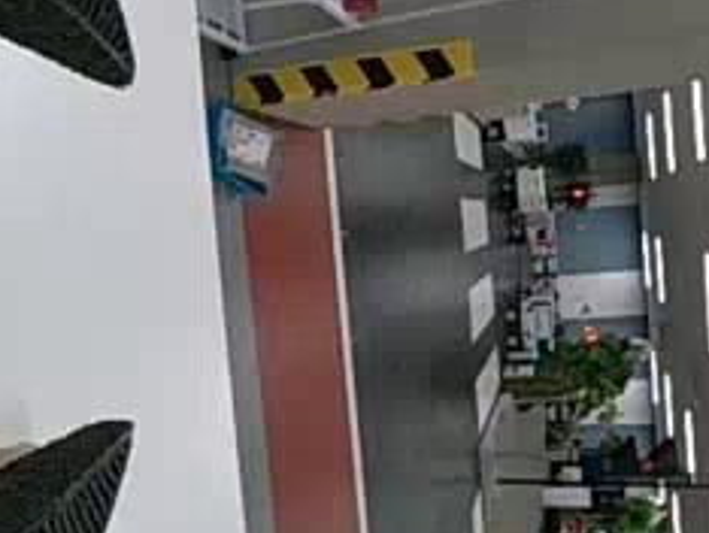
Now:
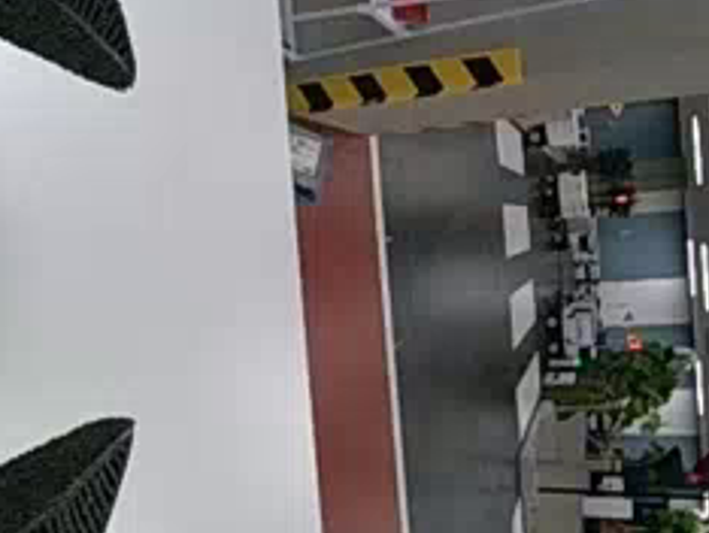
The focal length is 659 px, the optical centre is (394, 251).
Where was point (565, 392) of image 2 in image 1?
[524, 384]
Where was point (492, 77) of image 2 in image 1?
[444, 70]
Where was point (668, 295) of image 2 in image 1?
[623, 287]
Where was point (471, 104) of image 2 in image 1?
[423, 98]
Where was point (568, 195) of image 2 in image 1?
[526, 189]
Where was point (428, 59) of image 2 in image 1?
[380, 51]
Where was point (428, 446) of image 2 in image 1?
[386, 441]
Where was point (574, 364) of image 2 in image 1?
[532, 357]
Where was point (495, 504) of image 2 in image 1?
[455, 496]
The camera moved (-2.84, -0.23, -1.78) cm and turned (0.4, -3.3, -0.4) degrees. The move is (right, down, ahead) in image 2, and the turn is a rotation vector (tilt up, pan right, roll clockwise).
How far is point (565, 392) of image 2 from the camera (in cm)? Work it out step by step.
Match in image 1: (524, 384)
Lens distortion: small
Corrected for the turn = (524, 384) rotated by (-0.4, 3.3, 0.4) degrees = (563, 392)
Shift in x = 563 − 565 = -2 px, too small to triangulate
Depth by eye ≈ 858.8 cm
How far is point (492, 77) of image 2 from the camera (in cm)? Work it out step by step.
Match in image 1: (444, 70)
Lens distortion: small
Corrected for the turn = (444, 70) rotated by (-0.4, 3.3, 0.4) degrees = (484, 74)
Shift in x = 484 − 492 = -8 px, too small to triangulate
Depth by eye ≈ 201.7 cm
